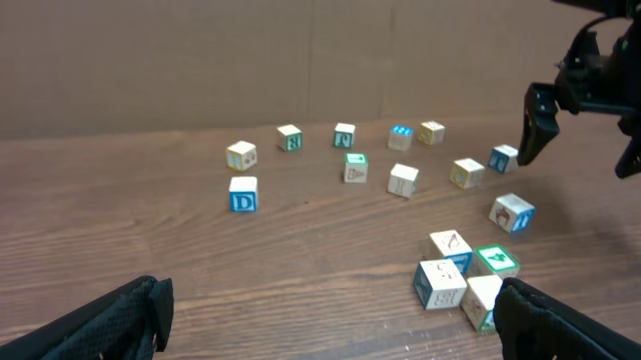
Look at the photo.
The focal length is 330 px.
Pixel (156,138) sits 0.54 m from the camera.
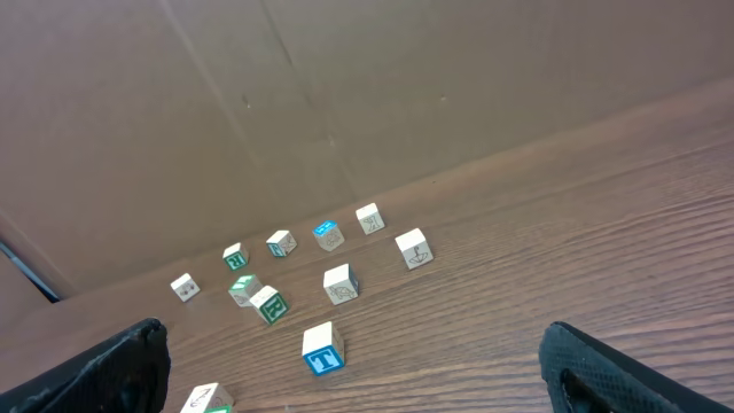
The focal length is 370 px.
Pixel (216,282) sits 0.60 m from the camera.
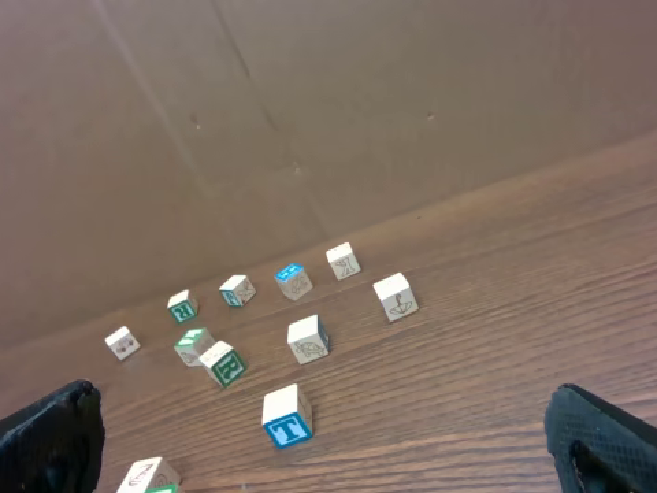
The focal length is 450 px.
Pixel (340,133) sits 0.58 m from the camera.
